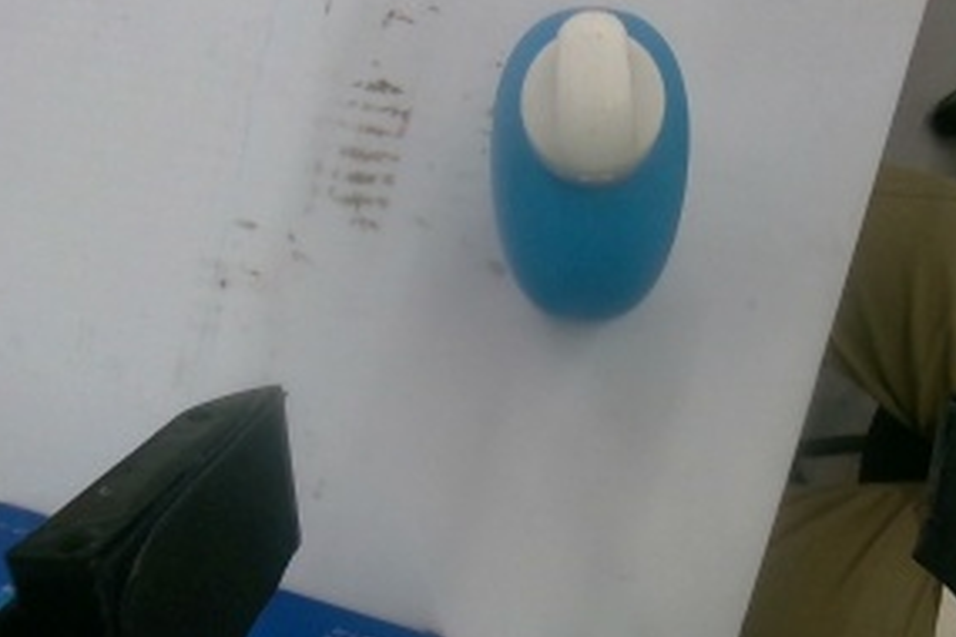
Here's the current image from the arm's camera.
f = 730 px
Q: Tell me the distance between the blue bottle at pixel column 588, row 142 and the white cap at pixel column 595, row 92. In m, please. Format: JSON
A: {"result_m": 0.011}
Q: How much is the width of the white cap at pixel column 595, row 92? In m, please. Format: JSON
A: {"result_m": 0.032}
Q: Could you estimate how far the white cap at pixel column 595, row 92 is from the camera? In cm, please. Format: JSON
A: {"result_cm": 15.8}
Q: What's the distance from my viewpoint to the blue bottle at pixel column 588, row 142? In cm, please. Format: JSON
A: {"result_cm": 16.3}
